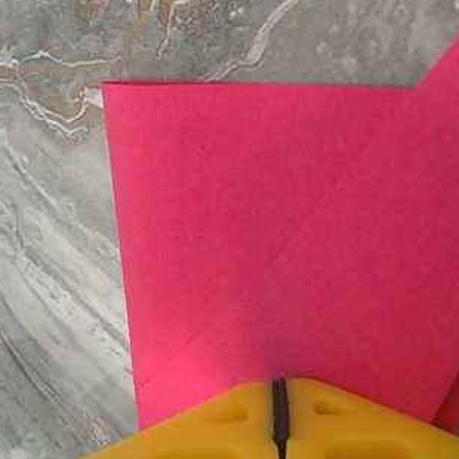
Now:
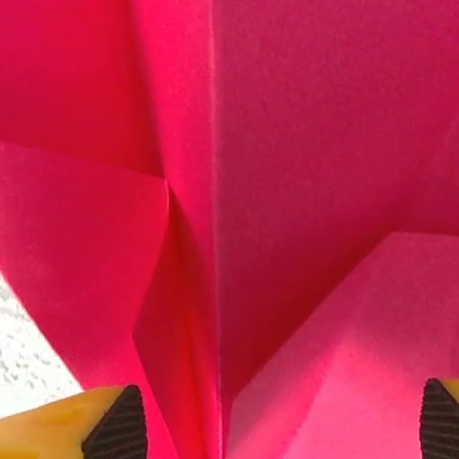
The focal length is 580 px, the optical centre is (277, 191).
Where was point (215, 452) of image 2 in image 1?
out of view
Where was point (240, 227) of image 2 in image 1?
out of view
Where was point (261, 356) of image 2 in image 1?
out of view
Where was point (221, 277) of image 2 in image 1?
out of view
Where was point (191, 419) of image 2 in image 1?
out of view
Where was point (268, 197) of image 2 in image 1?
out of view
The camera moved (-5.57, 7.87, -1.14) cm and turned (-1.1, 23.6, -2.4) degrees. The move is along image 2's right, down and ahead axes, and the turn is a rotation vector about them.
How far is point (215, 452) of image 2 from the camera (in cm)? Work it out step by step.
Same point in image 1: out of view, so can't triangulate
Estimated depth ≈ 12.4 cm
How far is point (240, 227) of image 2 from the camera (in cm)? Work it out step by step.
Same point in image 1: out of view, so can't triangulate
Estimated depth ≈ 11.1 cm
